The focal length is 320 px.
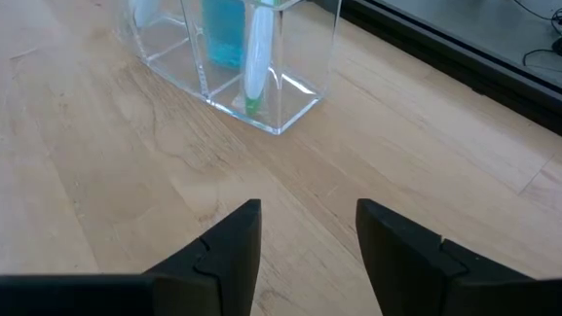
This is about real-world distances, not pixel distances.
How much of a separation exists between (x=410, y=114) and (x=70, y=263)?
20.9 cm

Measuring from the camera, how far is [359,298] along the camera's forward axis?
0.14 m

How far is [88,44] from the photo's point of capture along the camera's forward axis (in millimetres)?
261

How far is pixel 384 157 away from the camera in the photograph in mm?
186

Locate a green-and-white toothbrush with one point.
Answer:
(256, 48)

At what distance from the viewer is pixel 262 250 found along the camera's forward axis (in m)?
0.15

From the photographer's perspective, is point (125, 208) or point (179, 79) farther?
point (179, 79)

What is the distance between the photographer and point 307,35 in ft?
0.89

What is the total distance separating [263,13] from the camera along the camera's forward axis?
17.2 cm

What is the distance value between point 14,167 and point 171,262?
0.17 metres

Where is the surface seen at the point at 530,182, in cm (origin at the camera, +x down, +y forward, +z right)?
(1.3, 17.5, 13.8)

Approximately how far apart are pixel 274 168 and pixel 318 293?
71 mm

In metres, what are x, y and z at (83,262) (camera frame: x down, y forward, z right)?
(0.048, 0.143, -0.091)

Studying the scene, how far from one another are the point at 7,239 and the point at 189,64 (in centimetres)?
15.7

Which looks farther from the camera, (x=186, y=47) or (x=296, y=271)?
(x=186, y=47)

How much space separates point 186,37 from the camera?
10.41 inches

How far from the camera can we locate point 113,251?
0.482 feet

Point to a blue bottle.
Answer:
[225,24]

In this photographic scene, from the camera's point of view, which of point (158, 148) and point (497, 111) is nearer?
point (158, 148)
